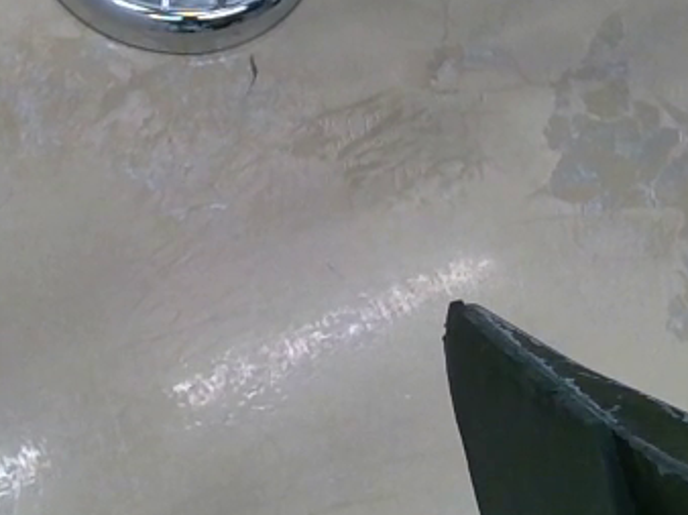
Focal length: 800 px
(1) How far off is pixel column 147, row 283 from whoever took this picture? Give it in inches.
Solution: 13.2 inches
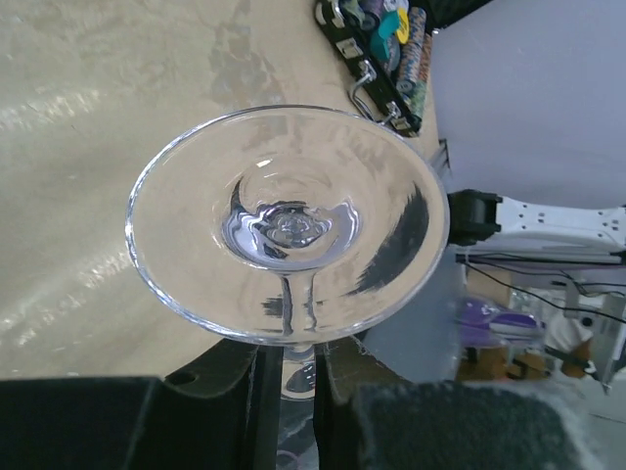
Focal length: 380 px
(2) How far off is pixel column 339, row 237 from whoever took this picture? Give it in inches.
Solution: 4.6 inches
